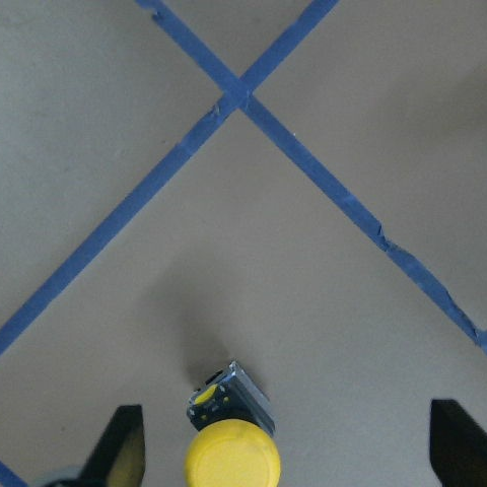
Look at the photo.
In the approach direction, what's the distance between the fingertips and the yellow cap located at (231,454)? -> I'd say 2.1 centimeters.
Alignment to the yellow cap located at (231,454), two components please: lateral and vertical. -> Translate 1.9 centimeters left and 2.6 centimeters down.
